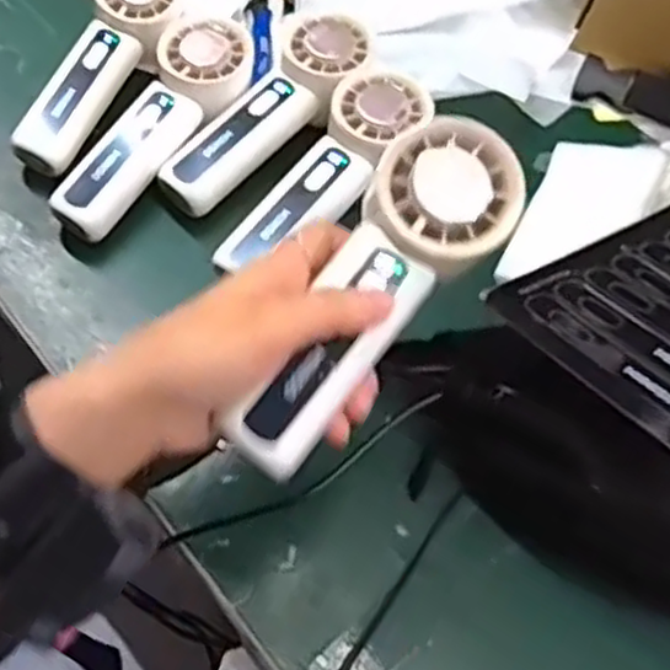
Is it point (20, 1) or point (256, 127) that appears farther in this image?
point (20, 1)

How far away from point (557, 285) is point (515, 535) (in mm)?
120

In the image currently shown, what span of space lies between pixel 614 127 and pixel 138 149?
0.31m

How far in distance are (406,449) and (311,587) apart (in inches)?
3.22

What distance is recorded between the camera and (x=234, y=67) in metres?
0.50

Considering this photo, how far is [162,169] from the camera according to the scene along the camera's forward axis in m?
0.48

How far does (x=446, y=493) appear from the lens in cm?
44.6

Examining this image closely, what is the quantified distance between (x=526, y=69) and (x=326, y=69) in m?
0.14

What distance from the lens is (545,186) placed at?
1.680 ft

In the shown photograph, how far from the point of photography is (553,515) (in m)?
0.42

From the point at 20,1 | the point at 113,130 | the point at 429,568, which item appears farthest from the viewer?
the point at 20,1

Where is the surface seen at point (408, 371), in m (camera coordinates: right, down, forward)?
(0.033, 0.016, 0.428)

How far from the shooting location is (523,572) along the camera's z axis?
0.43 meters

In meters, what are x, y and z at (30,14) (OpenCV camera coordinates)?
(-0.216, -0.228, 0.566)

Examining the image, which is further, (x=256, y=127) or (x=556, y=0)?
(x=556, y=0)

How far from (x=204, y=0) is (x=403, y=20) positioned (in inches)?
5.54

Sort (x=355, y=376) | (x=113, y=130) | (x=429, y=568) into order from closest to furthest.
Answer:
(x=355, y=376) < (x=429, y=568) < (x=113, y=130)

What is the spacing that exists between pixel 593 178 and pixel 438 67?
121 millimetres

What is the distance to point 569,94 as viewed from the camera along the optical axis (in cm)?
58.0

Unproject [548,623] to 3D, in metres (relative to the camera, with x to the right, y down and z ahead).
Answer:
(0.093, 0.126, 0.428)

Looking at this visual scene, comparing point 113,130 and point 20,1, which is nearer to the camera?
point 113,130

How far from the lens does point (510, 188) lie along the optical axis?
0.35m

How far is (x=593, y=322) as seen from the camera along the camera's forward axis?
0.40 meters
